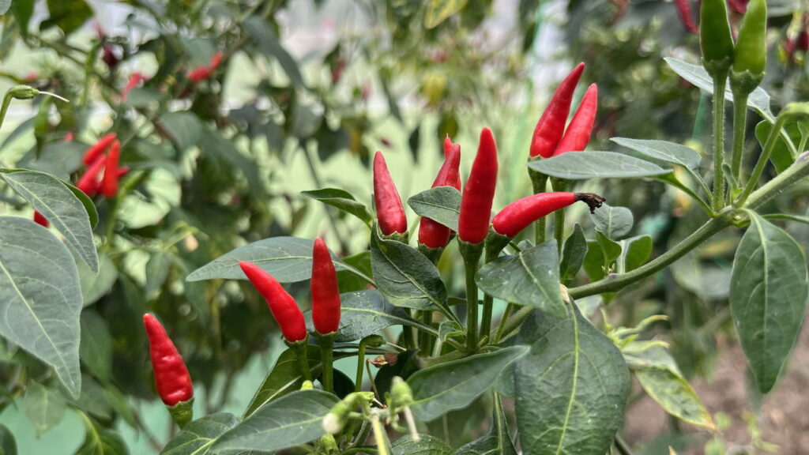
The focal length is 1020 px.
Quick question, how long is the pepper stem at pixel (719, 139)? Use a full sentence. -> The physical length of the pepper stem at pixel (719, 139) comes to roughly 3.6 cm.
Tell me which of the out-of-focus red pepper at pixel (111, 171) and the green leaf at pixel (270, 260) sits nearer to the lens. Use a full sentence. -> Of the out-of-focus red pepper at pixel (111, 171) and the green leaf at pixel (270, 260), the camera is closer to the green leaf.
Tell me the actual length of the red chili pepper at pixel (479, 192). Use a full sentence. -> Tip to tip, the red chili pepper at pixel (479, 192) measures about 2.9 cm.
